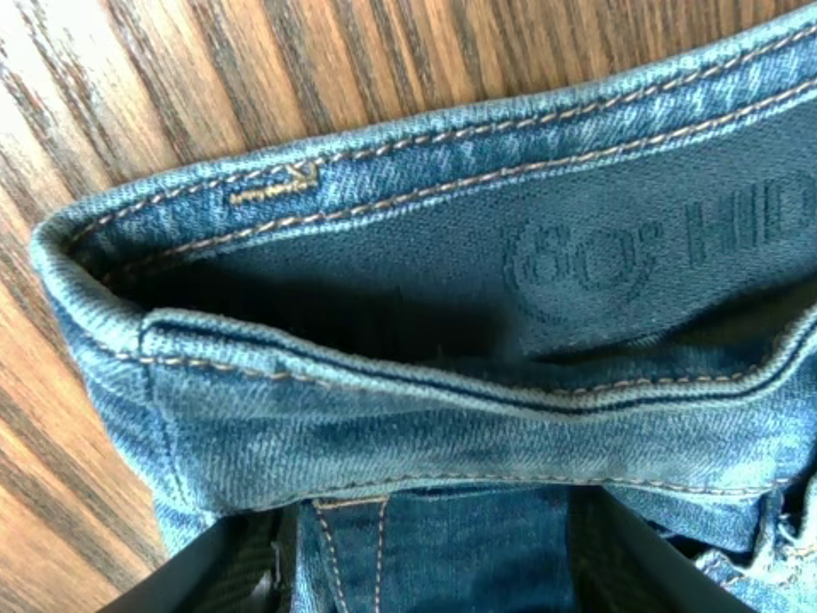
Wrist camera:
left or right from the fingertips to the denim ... right
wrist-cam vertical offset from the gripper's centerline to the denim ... up by 4.0 centimetres
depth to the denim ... 8.0 centimetres
